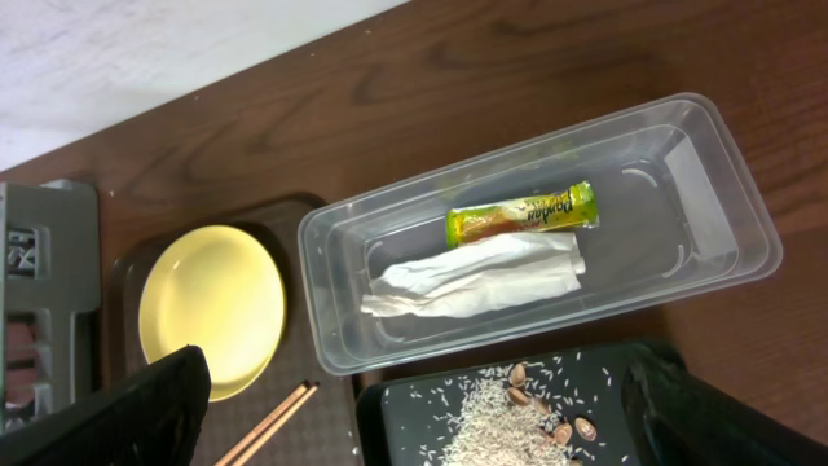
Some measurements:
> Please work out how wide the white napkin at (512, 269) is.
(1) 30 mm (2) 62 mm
(2) 62 mm
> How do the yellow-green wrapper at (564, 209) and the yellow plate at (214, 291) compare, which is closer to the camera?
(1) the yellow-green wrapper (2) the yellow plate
(1) the yellow-green wrapper
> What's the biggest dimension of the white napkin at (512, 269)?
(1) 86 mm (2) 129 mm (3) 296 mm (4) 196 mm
(4) 196 mm
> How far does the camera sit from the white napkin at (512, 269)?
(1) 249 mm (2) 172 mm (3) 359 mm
(3) 359 mm
